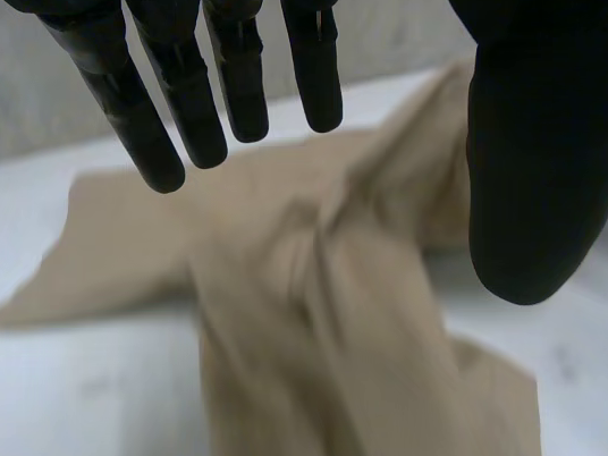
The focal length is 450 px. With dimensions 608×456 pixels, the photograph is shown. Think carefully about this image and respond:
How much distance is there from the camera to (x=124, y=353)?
0.323 metres

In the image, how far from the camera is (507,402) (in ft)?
0.750

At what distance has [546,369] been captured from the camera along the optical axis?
25.1cm

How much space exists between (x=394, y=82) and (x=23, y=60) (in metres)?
0.607

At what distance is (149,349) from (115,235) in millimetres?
186

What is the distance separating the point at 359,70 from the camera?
834 millimetres

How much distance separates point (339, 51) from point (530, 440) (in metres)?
0.731

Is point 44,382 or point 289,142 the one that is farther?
point 289,142

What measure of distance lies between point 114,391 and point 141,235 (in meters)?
0.197

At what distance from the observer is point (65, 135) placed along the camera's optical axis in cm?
74.1

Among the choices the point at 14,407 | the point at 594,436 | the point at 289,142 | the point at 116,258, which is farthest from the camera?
the point at 289,142

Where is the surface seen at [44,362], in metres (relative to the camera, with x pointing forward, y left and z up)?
(0.328, 0.192, -0.100)

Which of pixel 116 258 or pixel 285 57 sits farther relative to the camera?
pixel 285 57

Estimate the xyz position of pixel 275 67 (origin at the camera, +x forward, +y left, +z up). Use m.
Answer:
(0.789, 0.050, 0.282)

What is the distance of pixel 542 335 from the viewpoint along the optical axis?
271 millimetres

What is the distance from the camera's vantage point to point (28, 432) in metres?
0.279

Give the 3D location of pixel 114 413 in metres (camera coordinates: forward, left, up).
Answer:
(0.279, 0.120, -0.117)

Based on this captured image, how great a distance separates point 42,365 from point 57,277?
11.6 cm

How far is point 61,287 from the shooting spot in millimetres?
405

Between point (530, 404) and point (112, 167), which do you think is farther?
point (112, 167)

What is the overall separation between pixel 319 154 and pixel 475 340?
12.93 inches

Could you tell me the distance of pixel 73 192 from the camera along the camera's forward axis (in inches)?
22.63

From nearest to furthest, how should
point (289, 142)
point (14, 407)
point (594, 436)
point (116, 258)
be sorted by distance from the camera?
1. point (594, 436)
2. point (14, 407)
3. point (116, 258)
4. point (289, 142)
